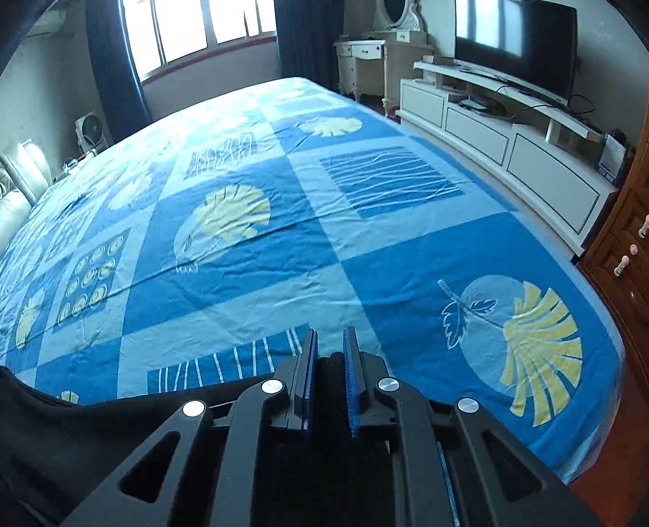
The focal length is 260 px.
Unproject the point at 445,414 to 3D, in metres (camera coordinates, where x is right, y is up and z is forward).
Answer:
(0.039, -0.048, 0.066)

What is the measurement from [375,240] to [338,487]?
200mm

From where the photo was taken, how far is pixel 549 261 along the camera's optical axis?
0.20 m

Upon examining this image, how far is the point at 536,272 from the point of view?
0.19 m

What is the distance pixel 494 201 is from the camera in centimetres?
26.6

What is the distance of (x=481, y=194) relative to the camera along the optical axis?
27.6 cm

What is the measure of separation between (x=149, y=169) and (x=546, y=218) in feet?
4.49

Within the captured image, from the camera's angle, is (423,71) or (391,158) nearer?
(391,158)

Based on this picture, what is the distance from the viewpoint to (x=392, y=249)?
0.740ft

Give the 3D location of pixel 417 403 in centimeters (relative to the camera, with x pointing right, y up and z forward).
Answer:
(2.8, -4.2, 6.5)

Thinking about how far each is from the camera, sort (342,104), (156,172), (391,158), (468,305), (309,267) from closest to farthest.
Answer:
(468,305), (309,267), (391,158), (156,172), (342,104)

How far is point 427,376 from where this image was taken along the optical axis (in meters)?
0.15

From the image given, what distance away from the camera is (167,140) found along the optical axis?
0.65 metres

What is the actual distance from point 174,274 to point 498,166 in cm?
137.3

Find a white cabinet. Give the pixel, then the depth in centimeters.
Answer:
[496, 129], 91.3 centimeters

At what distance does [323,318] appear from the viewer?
18.6cm

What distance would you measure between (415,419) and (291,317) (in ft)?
0.46

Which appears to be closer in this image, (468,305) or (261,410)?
(261,410)
